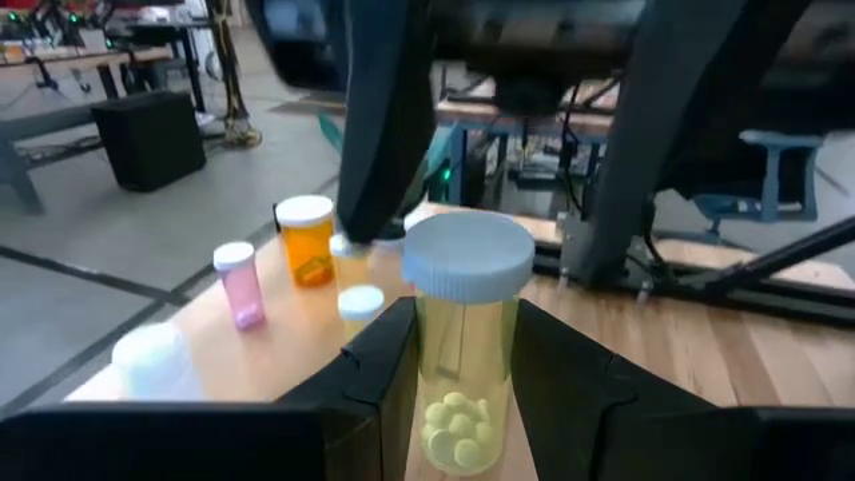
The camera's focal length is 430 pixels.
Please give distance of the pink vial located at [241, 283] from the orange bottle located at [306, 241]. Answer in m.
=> 0.067 meters
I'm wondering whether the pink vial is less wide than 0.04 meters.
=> yes
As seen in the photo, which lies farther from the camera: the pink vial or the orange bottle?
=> the orange bottle
